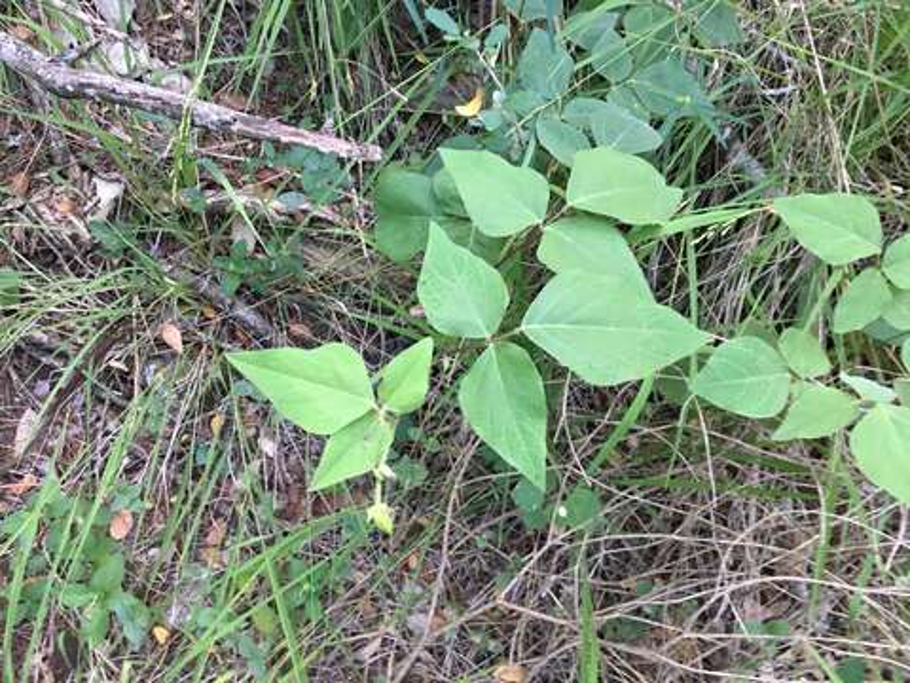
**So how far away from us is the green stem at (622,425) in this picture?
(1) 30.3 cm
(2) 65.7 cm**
2

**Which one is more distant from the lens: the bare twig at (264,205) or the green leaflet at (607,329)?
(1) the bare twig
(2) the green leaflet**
1

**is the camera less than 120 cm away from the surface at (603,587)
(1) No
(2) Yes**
2

